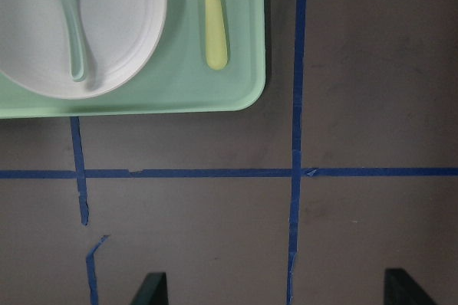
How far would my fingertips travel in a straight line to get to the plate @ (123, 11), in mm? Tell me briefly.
approx 308 millimeters
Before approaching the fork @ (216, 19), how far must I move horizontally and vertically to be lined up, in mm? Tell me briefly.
Jog 44 millimeters left and 168 millimeters up.
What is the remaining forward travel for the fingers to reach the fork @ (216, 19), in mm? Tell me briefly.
That'd be 213 millimeters.
